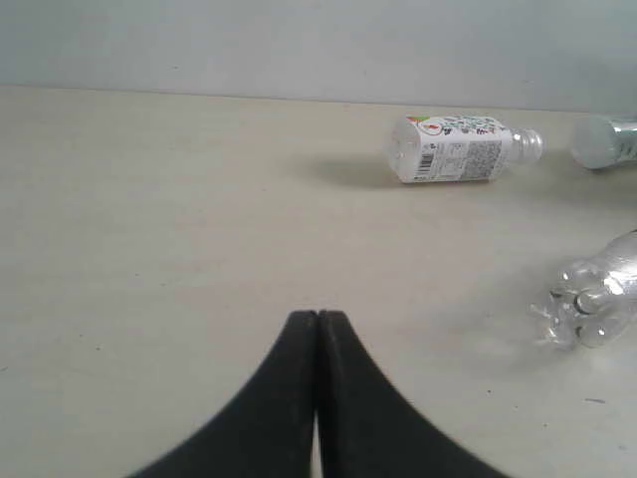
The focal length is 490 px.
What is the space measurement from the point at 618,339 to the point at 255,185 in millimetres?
330

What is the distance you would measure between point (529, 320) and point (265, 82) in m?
0.43

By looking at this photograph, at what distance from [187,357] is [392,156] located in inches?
11.95

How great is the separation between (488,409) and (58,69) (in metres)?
0.59

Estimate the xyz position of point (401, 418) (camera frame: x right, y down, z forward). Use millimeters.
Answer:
(13, 30, 73)

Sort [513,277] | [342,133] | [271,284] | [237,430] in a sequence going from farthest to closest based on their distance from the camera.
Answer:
[342,133], [513,277], [271,284], [237,430]

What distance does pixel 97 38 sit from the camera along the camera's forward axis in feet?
1.90

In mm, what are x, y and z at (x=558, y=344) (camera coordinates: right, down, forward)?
(175, 92, 358)

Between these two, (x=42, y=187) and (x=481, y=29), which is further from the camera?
(x=481, y=29)

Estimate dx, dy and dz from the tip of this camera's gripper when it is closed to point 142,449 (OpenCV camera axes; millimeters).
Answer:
(-94, 91, 143)

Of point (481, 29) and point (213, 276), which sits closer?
point (213, 276)

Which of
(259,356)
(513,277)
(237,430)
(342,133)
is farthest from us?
(342,133)

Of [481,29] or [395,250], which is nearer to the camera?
[395,250]

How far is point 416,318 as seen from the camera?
36.2 centimetres

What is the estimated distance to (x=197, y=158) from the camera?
511mm

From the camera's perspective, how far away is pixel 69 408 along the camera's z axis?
276 millimetres

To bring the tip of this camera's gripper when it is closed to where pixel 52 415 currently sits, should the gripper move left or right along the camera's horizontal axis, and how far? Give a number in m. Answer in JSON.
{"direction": "left", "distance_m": 0.147}

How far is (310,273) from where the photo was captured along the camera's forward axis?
0.39m

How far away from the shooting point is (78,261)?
1.215ft

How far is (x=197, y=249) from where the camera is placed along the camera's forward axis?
0.40 meters

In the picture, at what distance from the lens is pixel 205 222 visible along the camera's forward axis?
42.5 centimetres

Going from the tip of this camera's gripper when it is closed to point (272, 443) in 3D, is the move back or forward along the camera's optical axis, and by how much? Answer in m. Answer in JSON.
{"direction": "back", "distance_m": 0.055}

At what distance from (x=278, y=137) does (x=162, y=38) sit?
0.607 ft

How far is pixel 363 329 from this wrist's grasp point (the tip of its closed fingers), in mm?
234

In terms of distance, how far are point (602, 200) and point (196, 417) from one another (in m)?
0.47

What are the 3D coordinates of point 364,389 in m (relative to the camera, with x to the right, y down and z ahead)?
(0.008, 0.029, 0.081)

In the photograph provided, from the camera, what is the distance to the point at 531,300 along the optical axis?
0.39m
